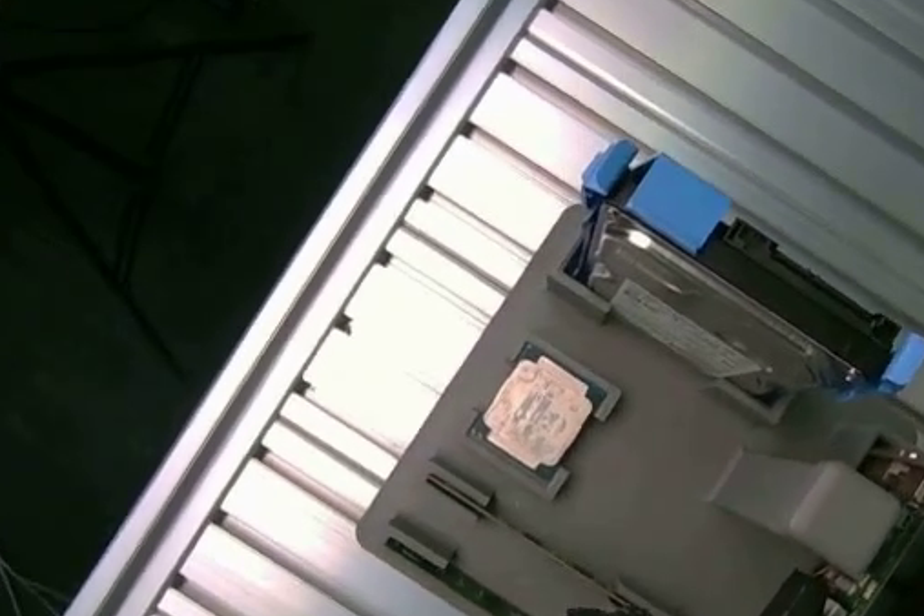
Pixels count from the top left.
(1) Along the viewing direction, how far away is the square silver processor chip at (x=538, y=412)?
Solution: Estimated at 34.9 cm.
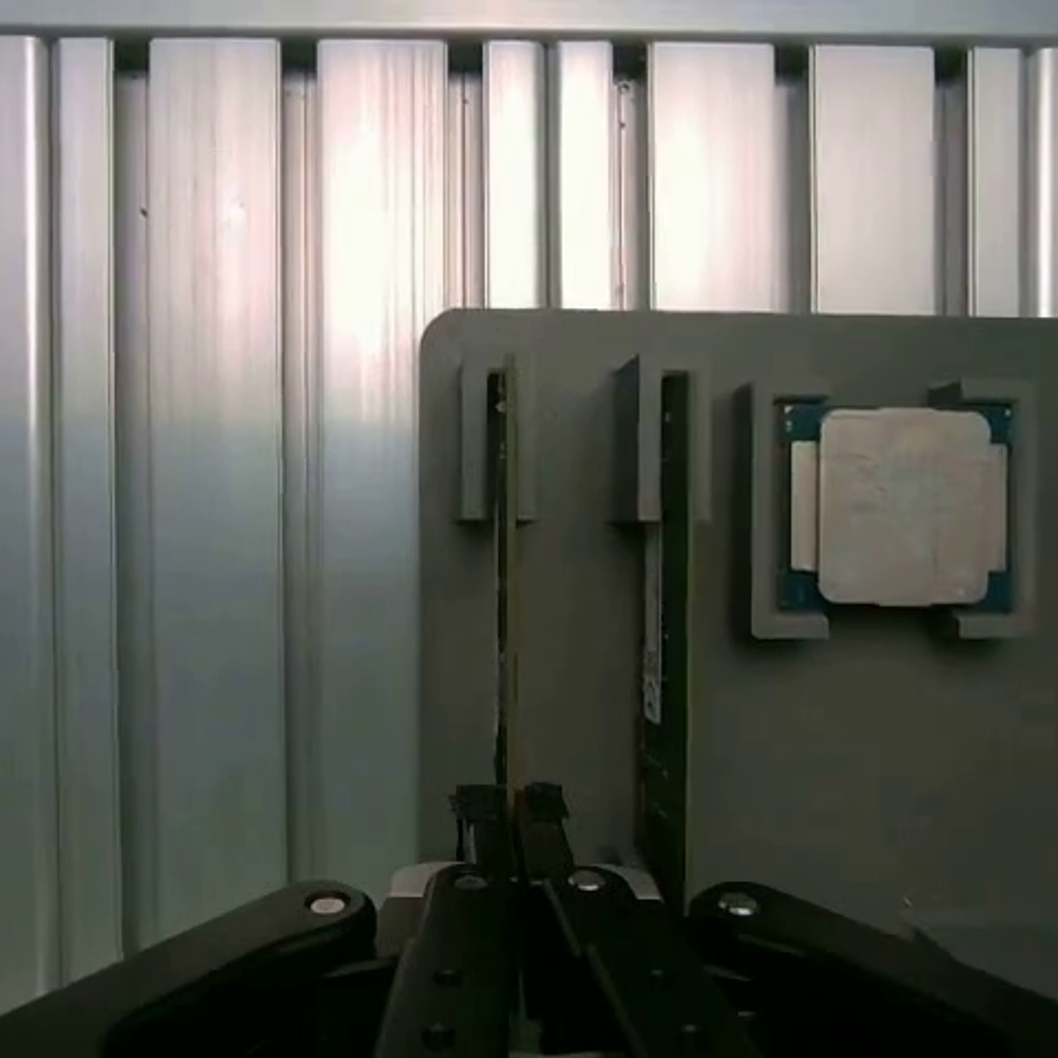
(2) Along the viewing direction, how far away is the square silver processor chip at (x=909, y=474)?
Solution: Estimated at 18.8 cm.
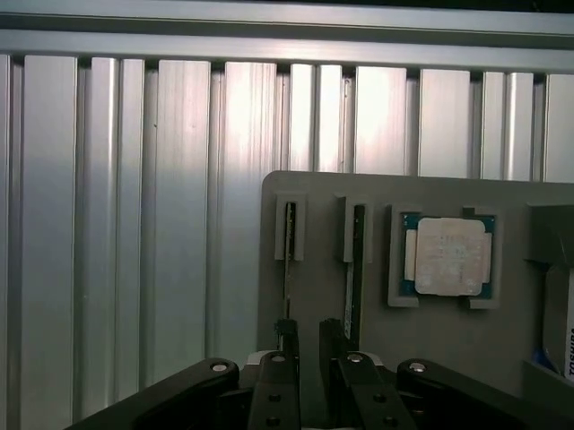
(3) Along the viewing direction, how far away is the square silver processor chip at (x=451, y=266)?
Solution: Estimated at 19.5 cm.
